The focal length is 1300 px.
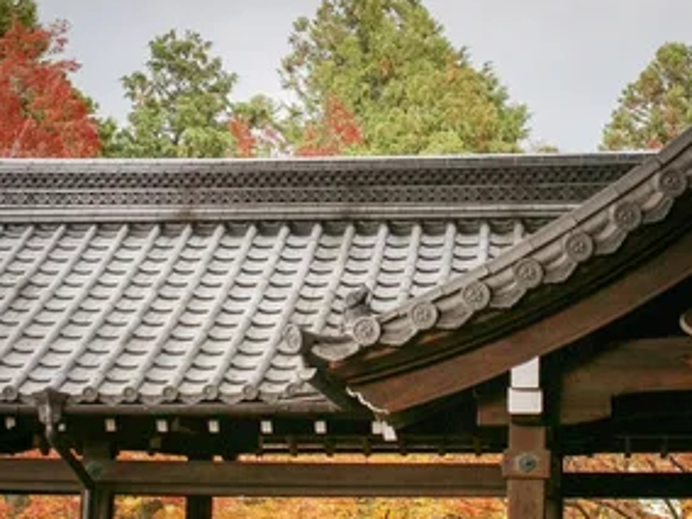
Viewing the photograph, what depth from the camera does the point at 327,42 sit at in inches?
1299

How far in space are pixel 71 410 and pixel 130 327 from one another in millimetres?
1218

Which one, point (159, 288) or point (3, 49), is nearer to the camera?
point (159, 288)

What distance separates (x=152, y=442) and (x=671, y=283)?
3913 millimetres

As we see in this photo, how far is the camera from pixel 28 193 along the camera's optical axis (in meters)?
10.1

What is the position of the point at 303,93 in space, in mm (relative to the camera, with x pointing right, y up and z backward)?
(-1078, 4225, -33241)

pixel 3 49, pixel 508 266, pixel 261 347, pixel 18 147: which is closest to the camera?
pixel 508 266

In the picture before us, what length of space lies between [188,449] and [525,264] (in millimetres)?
4689

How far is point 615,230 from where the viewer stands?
461 cm

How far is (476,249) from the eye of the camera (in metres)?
8.84

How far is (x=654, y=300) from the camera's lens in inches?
193

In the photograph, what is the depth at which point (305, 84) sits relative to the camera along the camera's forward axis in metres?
33.3

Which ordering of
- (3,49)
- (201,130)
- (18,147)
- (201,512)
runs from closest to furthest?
1. (201,512)
2. (18,147)
3. (3,49)
4. (201,130)

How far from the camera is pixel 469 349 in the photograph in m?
4.99

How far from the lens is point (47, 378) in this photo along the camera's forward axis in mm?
7688

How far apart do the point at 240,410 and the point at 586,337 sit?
2.44 meters

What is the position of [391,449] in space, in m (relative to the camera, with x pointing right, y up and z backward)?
(0.31, -1.30, -8.97)

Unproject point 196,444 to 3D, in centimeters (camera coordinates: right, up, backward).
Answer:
(-99, -123, -880)

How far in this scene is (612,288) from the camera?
4832 millimetres

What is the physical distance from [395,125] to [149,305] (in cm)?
2145

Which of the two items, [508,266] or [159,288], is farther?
[159,288]

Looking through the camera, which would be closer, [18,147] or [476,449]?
[476,449]

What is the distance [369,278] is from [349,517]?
8.00 meters
